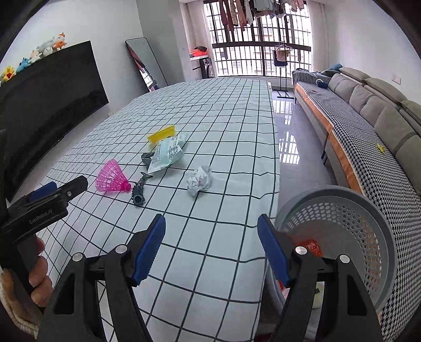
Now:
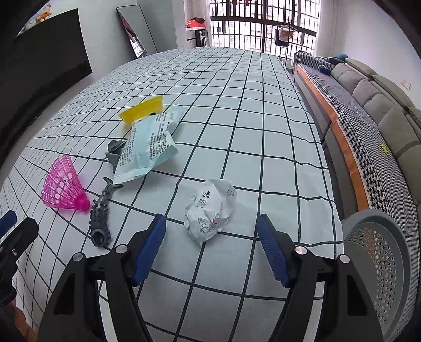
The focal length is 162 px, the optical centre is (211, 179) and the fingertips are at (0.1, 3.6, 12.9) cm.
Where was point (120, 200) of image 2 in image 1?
[151, 183]
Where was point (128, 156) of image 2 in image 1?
[156, 158]
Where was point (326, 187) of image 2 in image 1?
[275, 168]
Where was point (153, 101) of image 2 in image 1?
[168, 129]
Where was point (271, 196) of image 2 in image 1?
[236, 174]
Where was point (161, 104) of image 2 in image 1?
[174, 131]
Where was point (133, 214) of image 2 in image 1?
[158, 188]
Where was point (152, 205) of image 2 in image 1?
[170, 183]
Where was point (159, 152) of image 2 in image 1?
[174, 155]
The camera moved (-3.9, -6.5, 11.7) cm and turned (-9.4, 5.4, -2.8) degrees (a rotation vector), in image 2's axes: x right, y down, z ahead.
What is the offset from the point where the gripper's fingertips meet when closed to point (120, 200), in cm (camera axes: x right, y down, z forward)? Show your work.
Match in image 1: (151, 183)
Lens distortion: large, but it has little effect on this depth
With the camera's turn undone = (151, 183) rotated by (9.4, -5.4, 2.8) degrees = (133, 152)
Disparity in y = 152 - 200 = -48 px
Pixels from centre = 152 - 179 = -27 px
Depth = (focal length × move down - pixels from centre × move ahead) / disparity = (162 × (-6.5) - (-27) × 11.7) / (-48) = (-1053 - (-315.9)) / (-48) = -737.1 / (-48) = 15.4 cm
Right of the camera ≈ -9.8 cm
Down from the camera ≈ 2.3 cm
Offset = (right, down, depth) - fingertips = (-9.8, 2.3, 15.4) - (0.1, 3.6, 12.9) = (-9.9, -1.3, 2.5) cm
Between the fingers? no
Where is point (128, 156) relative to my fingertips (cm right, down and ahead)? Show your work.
Match in image 1: (156, 158)
Lens distortion: large, but it has little effect on this depth
With the camera's turn undone = (156, 158) rotated by (9.4, -5.4, 2.8) degrees = (138, 125)
Disparity in y = 125 - 156 = -31 px
Pixels from centre = 125 - 179 = -54 px
Depth = (focal length × move down - pixels from centre × move ahead) / disparity = (162 × (-6.5) - (-54) × 11.7) / (-31) = (-1053 - (-631.8)) / (-31) = -421.2 / (-31) = 13.6 cm
Right of the camera ≈ -7.8 cm
Down from the camera ≈ -2.1 cm
Offset = (right, down, depth) - fingertips = (-7.8, -2.1, 13.6) - (0.1, 3.6, 12.9) = (-7.9, -5.7, 0.7) cm
Between the fingers? no
